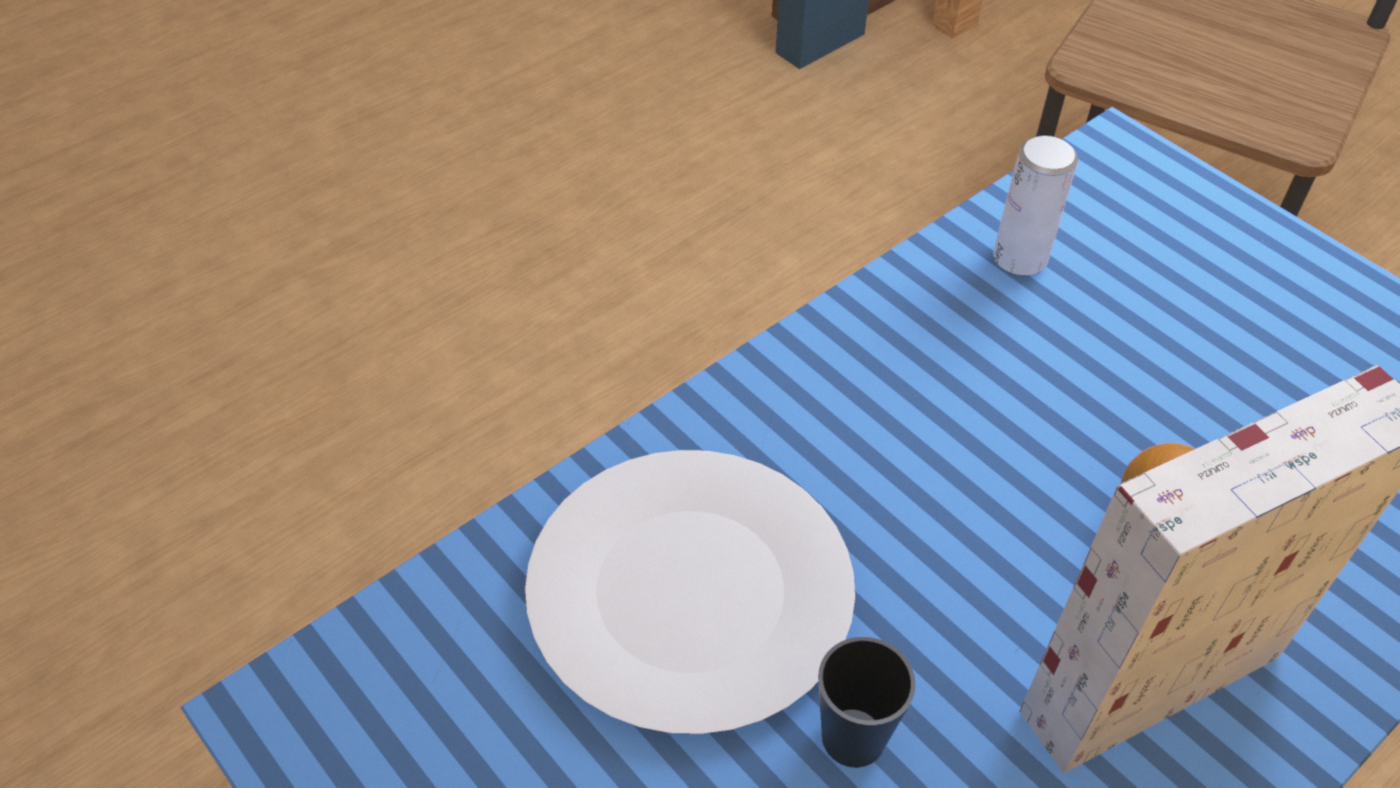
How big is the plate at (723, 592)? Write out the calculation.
Actual size ≈ 25.5 cm
Edges: (526, 586), (854, 597)
Size in pixels = √((854 − 526)² + (597 − 586)²) = 328 px
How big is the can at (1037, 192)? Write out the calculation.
Actual size ≈ 13.6 cm
Edges: (1013, 273), (1054, 137)
Size in pixels = √((1054 − 1013)² + (273 − 137)²) = 142 px
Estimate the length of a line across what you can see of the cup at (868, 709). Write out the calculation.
Actual size ≈ 9.1 cm
Edges: (864, 637), (871, 763)
Size in pixels = √((871 − 864)² + (763 − 637)²) = 126 px
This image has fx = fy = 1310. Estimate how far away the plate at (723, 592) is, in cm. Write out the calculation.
Distance = focal length × actual size ÷ size in pixels = 1310 × 25.5 ÷ 328 = 101.8 cm
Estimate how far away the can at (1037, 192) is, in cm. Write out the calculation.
Distance = focal length × actual size ÷ size in pixels = 1310 × 13.6 ÷ 142 = 125.5 cm
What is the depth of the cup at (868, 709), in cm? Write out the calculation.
Distance = focal length × actual size ÷ size in pixels = 1310 × 9.1 ÷ 126 = 94.6 cm
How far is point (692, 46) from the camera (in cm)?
279.5
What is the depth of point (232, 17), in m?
2.842
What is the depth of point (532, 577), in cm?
102.4
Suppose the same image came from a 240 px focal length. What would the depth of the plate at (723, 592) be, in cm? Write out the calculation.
Distance = focal length × actual size ÷ size in pixels = 240 × 25.5 ÷ 328 = 18.7 cm
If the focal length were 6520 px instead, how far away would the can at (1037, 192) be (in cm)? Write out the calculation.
Distance = focal length × actual size ÷ size in pixels = 6520 × 13.6 ÷ 142 = 624.5 cm
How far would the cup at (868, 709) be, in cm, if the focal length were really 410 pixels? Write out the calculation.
Distance = focal length × actual size ÷ size in pixels = 410 × 9.1 ÷ 126 = 29.6 cm
